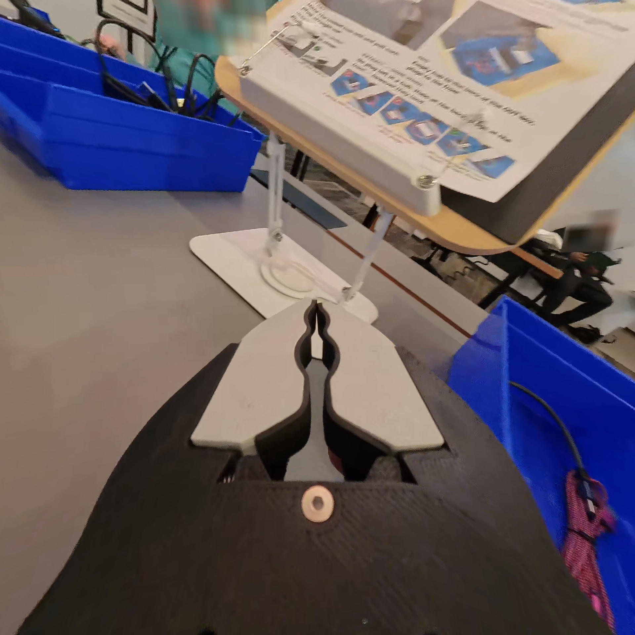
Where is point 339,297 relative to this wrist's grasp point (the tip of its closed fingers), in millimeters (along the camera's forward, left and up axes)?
(211, -30, 19)

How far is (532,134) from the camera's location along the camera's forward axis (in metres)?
0.200

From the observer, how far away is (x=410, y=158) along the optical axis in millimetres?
202

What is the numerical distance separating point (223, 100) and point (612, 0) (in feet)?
4.108

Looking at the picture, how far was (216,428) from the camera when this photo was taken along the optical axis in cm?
6.7

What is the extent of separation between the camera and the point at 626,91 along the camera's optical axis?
0.651 ft

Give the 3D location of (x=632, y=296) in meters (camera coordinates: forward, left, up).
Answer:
(3.207, -3.796, 0.253)

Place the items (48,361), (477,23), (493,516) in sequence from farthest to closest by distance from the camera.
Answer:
1. (477,23)
2. (48,361)
3. (493,516)

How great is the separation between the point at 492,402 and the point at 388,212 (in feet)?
0.550

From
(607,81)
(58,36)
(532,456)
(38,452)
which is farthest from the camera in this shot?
(58,36)

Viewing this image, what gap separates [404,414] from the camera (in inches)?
2.82

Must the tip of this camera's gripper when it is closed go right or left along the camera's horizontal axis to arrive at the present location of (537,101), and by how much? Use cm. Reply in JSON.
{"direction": "right", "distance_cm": 17.0}

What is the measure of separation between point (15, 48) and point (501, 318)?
0.655 meters

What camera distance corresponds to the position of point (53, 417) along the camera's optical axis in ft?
0.501

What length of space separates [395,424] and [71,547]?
0.163 m

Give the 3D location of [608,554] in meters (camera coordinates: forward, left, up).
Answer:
(0.238, -0.261, -0.212)

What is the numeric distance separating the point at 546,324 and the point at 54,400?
18.14 inches

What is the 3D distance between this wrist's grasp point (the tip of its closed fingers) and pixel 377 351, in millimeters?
59

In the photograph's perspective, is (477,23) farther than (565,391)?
No

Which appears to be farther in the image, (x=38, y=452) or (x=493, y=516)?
(x=38, y=452)

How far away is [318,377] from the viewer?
0.833 ft

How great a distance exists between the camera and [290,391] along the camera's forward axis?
0.078 m

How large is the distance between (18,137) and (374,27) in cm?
37.3

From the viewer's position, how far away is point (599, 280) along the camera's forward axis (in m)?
3.124

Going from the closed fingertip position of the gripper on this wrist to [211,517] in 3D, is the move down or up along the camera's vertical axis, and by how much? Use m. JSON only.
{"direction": "down", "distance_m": 0.044}

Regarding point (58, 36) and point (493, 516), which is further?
point (58, 36)

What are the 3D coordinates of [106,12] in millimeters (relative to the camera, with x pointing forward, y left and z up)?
(1262, 998, 1443)
